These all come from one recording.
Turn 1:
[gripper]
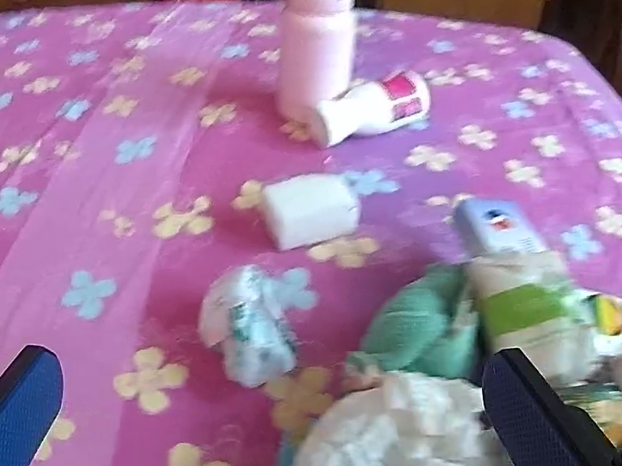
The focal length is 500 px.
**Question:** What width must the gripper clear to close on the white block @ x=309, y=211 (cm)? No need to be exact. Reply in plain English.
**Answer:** The real width of the white block @ x=309, y=211 is roughly 6 cm.

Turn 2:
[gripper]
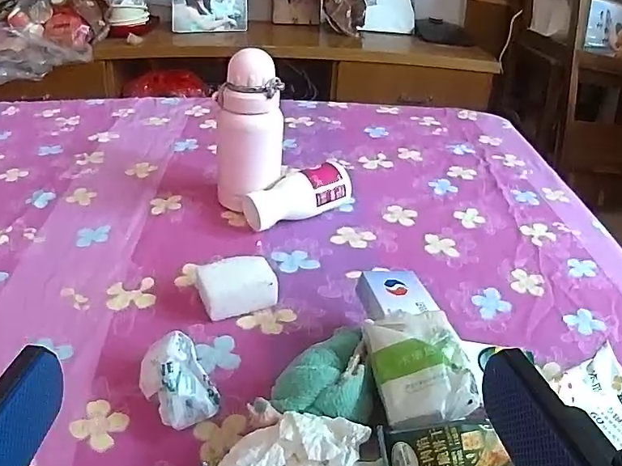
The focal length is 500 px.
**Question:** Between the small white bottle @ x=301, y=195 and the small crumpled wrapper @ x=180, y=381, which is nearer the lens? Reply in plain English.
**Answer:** Of the small crumpled wrapper @ x=180, y=381 and the small white bottle @ x=301, y=195, the shallower in depth is the small crumpled wrapper.

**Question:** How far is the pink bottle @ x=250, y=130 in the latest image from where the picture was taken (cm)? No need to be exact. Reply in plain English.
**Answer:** The pink bottle @ x=250, y=130 in the latest image appears at a camera distance of 48 cm.

